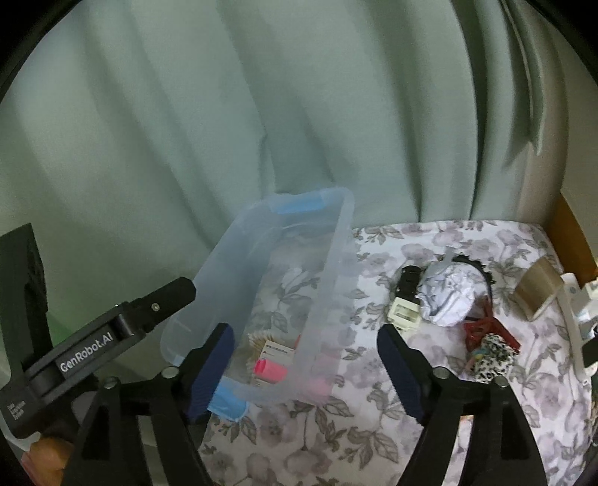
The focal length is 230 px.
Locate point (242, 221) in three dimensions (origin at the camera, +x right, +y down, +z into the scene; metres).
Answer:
(-0.108, -0.075, 0.399)

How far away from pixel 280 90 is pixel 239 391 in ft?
1.259

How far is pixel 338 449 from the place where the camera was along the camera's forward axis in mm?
226

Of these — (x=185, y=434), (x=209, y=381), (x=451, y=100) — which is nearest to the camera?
(x=185, y=434)

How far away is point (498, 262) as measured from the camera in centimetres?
30.4

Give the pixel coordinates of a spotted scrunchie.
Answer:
[492,357]

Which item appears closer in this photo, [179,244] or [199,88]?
[199,88]

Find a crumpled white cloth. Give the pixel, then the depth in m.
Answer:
[449,295], 0.260 m

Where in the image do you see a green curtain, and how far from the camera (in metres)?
(262, 112), 0.334 metres

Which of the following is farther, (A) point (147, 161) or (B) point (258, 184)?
(B) point (258, 184)

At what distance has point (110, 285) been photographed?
289 millimetres

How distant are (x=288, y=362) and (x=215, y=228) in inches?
13.10

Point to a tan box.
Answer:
[536, 294]

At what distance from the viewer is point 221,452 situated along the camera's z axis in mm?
261

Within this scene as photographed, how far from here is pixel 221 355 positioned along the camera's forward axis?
8.8 cm

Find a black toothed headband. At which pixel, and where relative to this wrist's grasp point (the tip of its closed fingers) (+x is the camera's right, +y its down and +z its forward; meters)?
(484, 275), offset (0.309, -0.016, 0.172)

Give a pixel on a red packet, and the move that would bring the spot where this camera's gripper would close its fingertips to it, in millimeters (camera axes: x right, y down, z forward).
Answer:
[482,333], offset (235, 55, 93)

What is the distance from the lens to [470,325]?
0.807ft

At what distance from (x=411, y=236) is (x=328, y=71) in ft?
1.120

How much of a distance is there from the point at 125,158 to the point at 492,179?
62.9 centimetres

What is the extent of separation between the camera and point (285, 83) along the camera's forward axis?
10.17 inches

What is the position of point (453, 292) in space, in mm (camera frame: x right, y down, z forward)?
(203, 40, 259)

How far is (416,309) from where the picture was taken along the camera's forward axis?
0.299 metres
